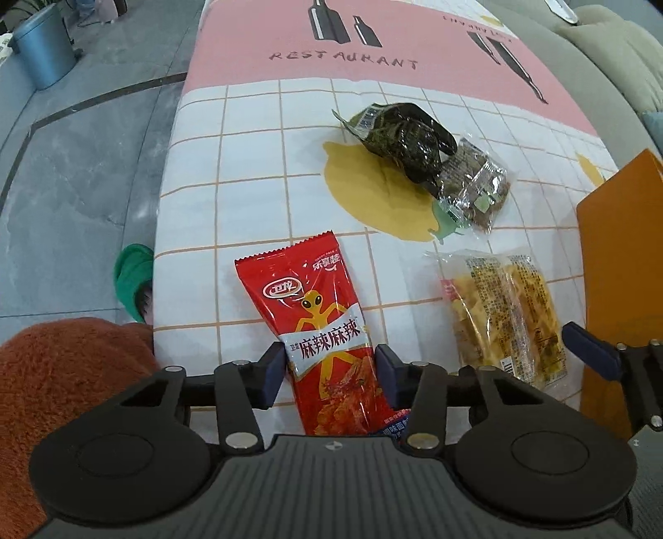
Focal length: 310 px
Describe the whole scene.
A black two-fingered gripper is at a red snack packet on a table covered with a white, pink and yellow patterned cloth. Other packaged items lie on the cloth, including a clear packet with yellowish contents and a dark packet. A grey tiled floor and part of a pale sofa are visible around the table.
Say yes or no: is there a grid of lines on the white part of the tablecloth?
Yes, the white part has a grid of thin lines.
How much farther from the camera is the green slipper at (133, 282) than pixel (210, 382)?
Roughly 388 millimeters.
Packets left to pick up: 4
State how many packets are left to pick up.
There are 4 packets left to pick up.
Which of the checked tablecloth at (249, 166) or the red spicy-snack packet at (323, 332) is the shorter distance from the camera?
The red spicy-snack packet is nearer the lens.
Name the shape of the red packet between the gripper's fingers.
Flat and rectangular
